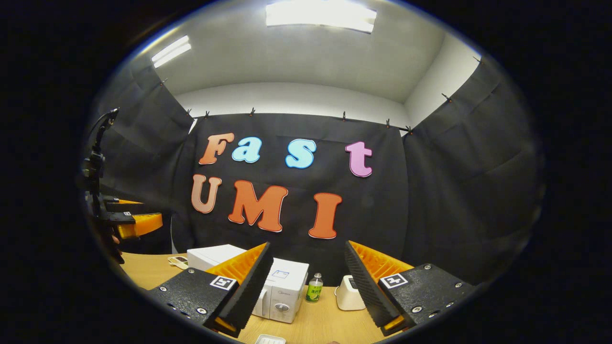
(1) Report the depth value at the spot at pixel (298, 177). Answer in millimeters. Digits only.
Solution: 927
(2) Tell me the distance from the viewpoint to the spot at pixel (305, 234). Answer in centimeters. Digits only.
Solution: 82.1
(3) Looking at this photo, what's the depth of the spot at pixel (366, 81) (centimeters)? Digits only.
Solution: 166.3
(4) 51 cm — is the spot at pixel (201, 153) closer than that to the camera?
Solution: Nope.
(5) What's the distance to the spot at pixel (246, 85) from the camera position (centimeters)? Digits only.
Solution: 187.3
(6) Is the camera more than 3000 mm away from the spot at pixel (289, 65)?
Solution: Nope.
